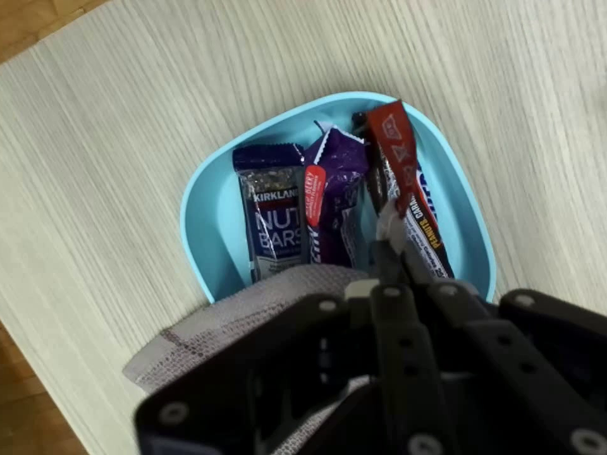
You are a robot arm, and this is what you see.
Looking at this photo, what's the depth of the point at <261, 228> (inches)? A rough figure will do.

approximately 12 in

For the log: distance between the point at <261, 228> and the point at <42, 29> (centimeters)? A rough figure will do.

approximately 107 cm

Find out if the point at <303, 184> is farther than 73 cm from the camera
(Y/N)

N

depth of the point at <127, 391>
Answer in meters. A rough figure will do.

approximately 0.41 m

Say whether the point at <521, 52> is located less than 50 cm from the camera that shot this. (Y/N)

Y

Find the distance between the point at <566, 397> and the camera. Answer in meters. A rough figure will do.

approximately 0.08 m

